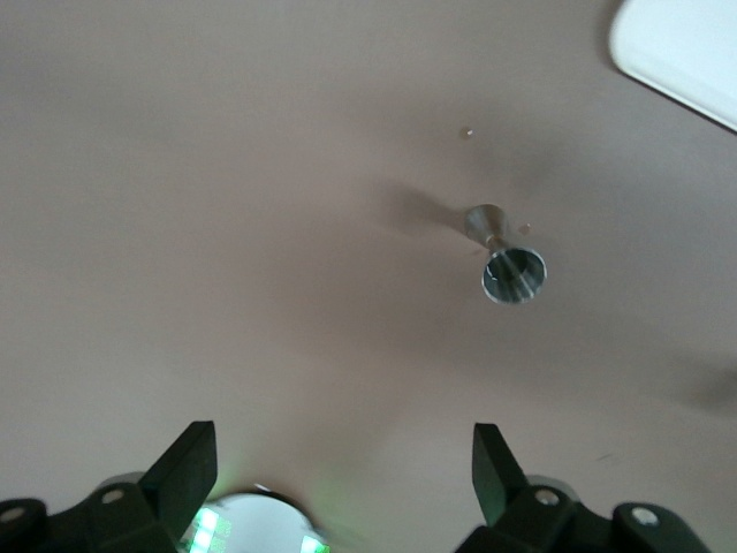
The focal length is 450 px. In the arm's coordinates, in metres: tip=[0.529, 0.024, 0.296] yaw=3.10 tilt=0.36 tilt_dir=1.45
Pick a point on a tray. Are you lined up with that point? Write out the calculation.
Tray: pixel (679, 52)
Going straight down, the gripper lands at: (368, 212)
Offset right in the image: about 0.260 m
Offset up in the image: about 0.136 m
Image right, in the arm's axes = (cos(yaw), sin(yaw)) = (cos(3.10), sin(3.10)) = (-0.999, 0.042)
Image up, in the arm's axes = (-sin(yaw), cos(yaw)) = (-0.042, -0.999)
Move = offset right * image right + offset up * image up = 0.260 * (-0.999, 0.042) + 0.136 * (-0.042, -0.999) = (-0.265, -0.125) m
New position = tip + move = (0.529, 0.024) + (-0.265, -0.125) = (0.264, -0.101) m
Distance to move = sqrt((-0.265)^2 + (-0.125)^2) = 0.293 m
Lined up (within 0.02 m)? 0.293 >= 0.02, so no
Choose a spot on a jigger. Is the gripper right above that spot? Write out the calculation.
Jigger: pixel (506, 257)
Going straight down, the gripper lands at: (368, 212)
Offset right in the image: about 0.108 m
Offset up in the image: about -0.006 m
Image right, in the arm's axes = (cos(yaw), sin(yaw)) = (cos(3.10), sin(3.10)) = (-0.999, 0.042)
Image up, in the arm's axes = (-sin(yaw), cos(yaw)) = (-0.042, -0.999)
Move = offset right * image right + offset up * image up = 0.108 * (-0.999, 0.042) + (-0.006) * (-0.042, -0.999) = (-0.108, 0.011) m
New position = tip + move = (0.529, 0.024) + (-0.108, 0.011) = (0.421, 0.035) m
Distance to move = sqrt((-0.108)^2 + 0.011^2) = 0.109 m
Lined up (within 0.02 m)? 0.109 >= 0.02, so no
